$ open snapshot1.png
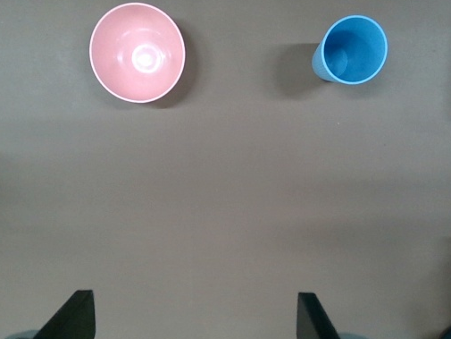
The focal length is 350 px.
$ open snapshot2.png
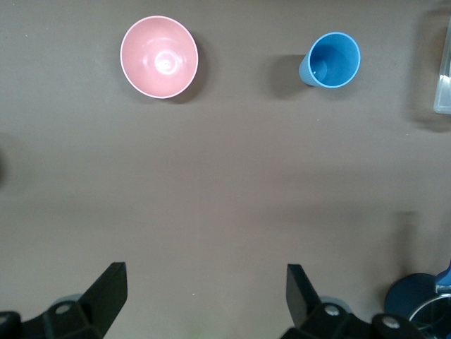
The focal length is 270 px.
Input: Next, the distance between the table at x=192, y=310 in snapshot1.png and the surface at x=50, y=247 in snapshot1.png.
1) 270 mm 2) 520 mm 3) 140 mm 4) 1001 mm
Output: 1) 270 mm
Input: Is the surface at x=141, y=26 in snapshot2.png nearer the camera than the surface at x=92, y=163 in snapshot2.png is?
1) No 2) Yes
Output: 2) Yes
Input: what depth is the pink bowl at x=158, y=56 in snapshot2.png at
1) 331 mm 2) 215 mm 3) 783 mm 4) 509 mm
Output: 4) 509 mm
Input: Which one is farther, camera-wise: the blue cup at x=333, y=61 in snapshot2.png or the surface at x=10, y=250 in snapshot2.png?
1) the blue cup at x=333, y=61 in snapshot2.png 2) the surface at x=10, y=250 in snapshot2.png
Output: 2) the surface at x=10, y=250 in snapshot2.png
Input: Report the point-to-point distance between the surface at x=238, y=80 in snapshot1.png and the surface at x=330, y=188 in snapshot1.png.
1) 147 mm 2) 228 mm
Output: 2) 228 mm
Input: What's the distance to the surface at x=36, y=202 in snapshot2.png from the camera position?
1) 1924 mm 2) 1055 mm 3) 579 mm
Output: 3) 579 mm
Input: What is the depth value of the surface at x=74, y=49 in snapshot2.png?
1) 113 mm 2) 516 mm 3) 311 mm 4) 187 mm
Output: 2) 516 mm
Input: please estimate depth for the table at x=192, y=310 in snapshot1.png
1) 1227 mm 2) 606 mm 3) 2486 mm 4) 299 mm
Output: 2) 606 mm
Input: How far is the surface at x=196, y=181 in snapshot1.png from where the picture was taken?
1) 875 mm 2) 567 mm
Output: 2) 567 mm
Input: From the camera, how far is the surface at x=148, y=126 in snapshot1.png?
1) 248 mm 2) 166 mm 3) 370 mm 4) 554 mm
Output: 4) 554 mm
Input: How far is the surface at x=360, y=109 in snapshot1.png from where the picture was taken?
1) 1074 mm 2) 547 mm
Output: 2) 547 mm
